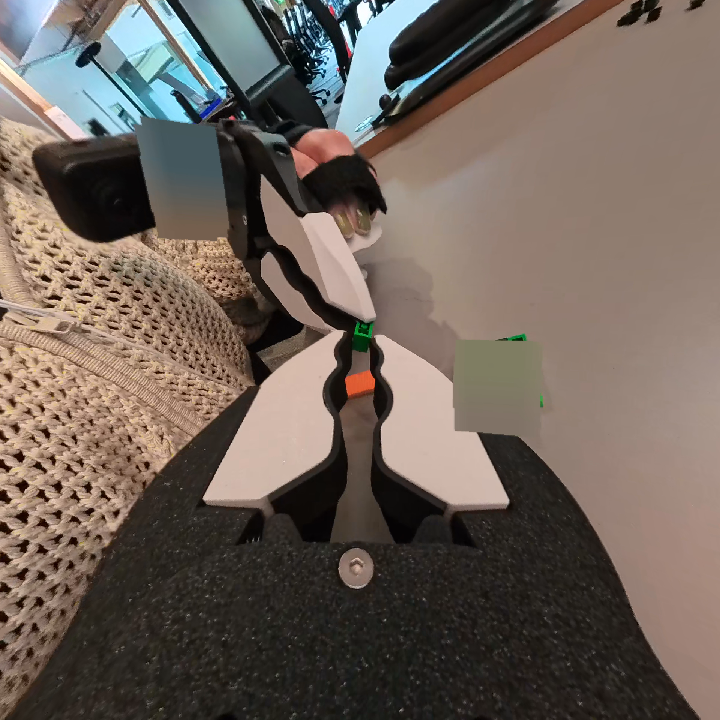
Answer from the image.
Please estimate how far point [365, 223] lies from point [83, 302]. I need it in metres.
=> 0.183 m
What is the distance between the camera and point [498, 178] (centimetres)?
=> 25.3 cm
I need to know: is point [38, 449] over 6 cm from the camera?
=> yes
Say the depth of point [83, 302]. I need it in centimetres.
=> 19.1 cm
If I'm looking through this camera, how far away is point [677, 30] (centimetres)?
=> 23.7 cm
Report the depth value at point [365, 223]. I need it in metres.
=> 0.165 m
